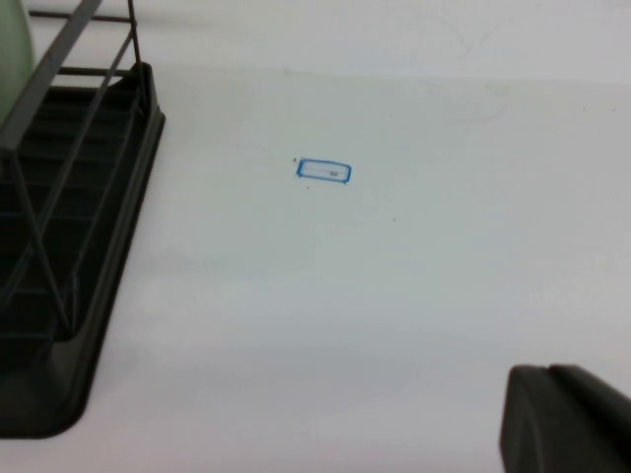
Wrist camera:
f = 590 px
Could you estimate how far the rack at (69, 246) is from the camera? approximately 29.5 centimeters
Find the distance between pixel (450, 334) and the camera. approximately 30.7 centimeters
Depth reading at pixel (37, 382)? approximately 22.5 centimeters
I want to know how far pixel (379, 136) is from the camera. approximately 43.7 centimeters
